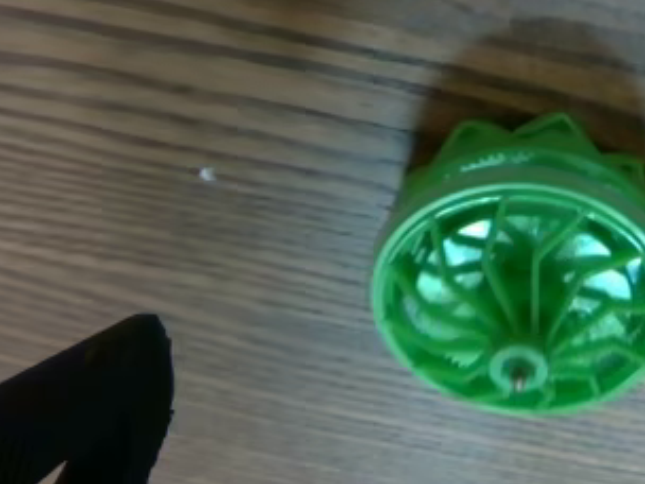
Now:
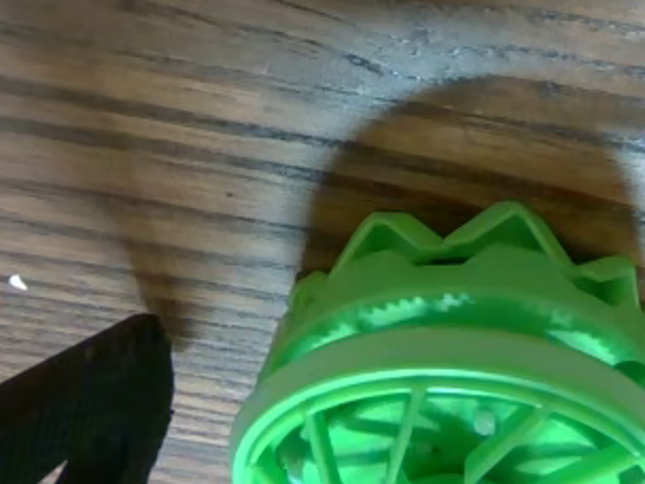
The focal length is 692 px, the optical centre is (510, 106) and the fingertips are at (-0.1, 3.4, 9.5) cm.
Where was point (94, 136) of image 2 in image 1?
[284, 61]
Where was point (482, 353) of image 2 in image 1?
[543, 176]
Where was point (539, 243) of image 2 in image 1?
[578, 137]
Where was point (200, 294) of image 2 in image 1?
[334, 185]
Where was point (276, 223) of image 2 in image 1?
[395, 128]
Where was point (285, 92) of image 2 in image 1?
[412, 28]
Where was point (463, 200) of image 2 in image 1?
[526, 110]
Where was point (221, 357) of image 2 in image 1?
[341, 241]
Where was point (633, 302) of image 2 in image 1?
[641, 184]
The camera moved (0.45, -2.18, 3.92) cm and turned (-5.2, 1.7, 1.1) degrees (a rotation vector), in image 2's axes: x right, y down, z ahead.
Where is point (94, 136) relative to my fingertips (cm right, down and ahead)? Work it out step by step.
Match in image 1: (284, 61)
Lens distortion: small
Corrected for the turn = (284, 61) rotated by (5.2, -1.7, -1.1) degrees = (257, 1)
Disparity in x = 257 − 94 = 163 px
Pixels from centre = 257 − 510 = -253 px
Depth = (focal length × move right − pixels from centre × move ahead) / disparity = (692 × 0.45 − (-253) × 3.92) / 163 = (311.4 − (-991.76)) / 163 = 1303.16 / 163 = 8.0 cm
Right of the camera = (x − centre x) × depth / focal length = (94 − 510) × 8.0 / 692 = -4.8 cm
Down from the camera = (y − centre y) × depth / focal length = (136 − 106) × 8.0 / 692 = 0.3 cm
Offset = (right, down, depth) − fingertips = (-4.8, 0.3, 8.0) − (-0.1, 3.4, 9.5) = (-4.7, -3.1, -1.5) cm
Between the fingers? no
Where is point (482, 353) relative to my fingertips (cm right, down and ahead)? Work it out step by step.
Match in image 1: (543, 176)
Lens distortion: small
Corrected for the turn = (543, 176) rotated by (5.2, -1.7, -1.1) degrees = (523, 112)
Disparity in y = 112 − 353 = -241 px
Pixels from centre = 112 − 106 = 6 px
Depth = (focal length × move down − pixels from centre × move ahead) / disparity = (692 × (-2.18) − 6 × 3.92) / (-241) = (-1508.56 − 23.52) / (-241) = -1532.08 / (-241) = 6.4 cm
Right of the camera = (x − centre x) × depth / focal length = (482 − 510) × 6.4 / 692 = -0.3 cm
Down from the camera = (y − centre y) × depth / focal length = (353 − 106) × 6.4 / 692 = 2.3 cm
Offset = (right, down, depth) − fingertips = (-0.3, 2.3, 6.4) − (-0.1, 3.4, 9.5) = (-0.2, -1.1, -3.1) cm
Between the fingers? no
